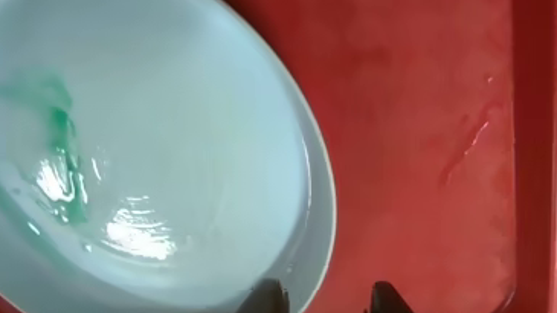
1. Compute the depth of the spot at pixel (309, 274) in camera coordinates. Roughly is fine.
approx. 0.21 m
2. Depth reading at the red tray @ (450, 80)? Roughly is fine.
approx. 0.17 m
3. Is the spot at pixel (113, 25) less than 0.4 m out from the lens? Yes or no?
yes
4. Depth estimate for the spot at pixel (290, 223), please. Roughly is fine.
approx. 0.21 m
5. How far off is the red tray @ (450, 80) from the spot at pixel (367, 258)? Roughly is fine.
approx. 0.08 m
